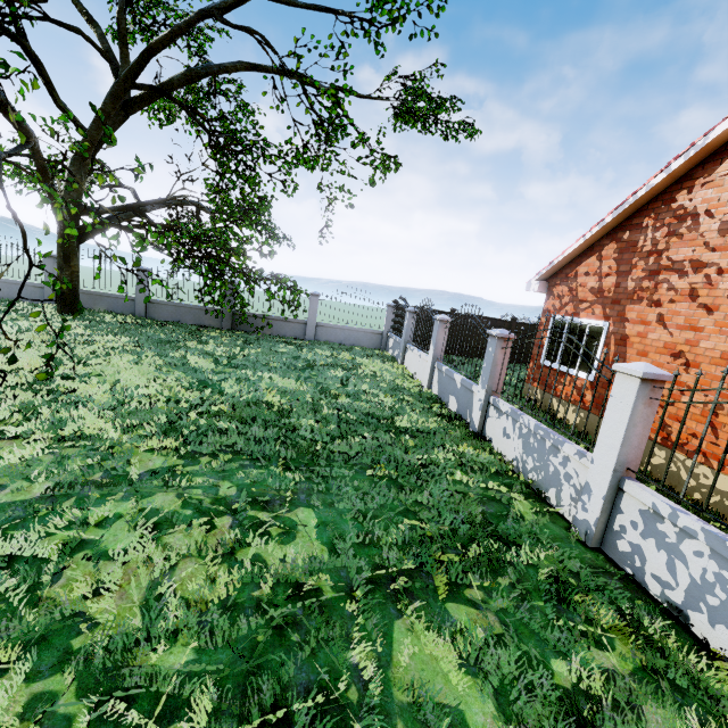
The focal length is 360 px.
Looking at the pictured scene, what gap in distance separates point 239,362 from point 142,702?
9.21 m

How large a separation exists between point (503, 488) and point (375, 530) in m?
2.40

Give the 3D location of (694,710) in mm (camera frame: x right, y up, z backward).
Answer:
(2445, -2563, -2693)

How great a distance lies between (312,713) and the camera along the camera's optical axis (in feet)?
7.71

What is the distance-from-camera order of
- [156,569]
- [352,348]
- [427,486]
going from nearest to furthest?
[156,569]
[427,486]
[352,348]

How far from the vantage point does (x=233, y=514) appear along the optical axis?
4.25m

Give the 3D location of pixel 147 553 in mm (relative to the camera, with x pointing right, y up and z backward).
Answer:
(-2063, -1803, -3465)

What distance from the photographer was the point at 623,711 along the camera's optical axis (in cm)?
272

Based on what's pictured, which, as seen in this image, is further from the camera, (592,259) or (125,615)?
(592,259)

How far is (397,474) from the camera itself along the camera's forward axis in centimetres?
573

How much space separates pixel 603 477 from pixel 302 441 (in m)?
4.41

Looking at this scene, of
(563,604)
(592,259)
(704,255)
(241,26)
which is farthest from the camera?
(241,26)

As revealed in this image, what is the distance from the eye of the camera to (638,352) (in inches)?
295

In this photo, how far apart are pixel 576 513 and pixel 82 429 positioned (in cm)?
732

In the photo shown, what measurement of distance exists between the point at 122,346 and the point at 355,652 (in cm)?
1092

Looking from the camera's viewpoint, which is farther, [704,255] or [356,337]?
[356,337]

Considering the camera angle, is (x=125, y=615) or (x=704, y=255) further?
(x=704, y=255)

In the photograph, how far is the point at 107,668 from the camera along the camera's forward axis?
250 cm

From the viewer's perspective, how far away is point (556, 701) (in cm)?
262

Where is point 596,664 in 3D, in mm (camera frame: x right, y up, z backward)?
(1903, -2462, -2979)

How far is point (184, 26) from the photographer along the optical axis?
40.5 feet

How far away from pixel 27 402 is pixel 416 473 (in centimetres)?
662

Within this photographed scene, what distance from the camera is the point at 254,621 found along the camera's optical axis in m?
2.97
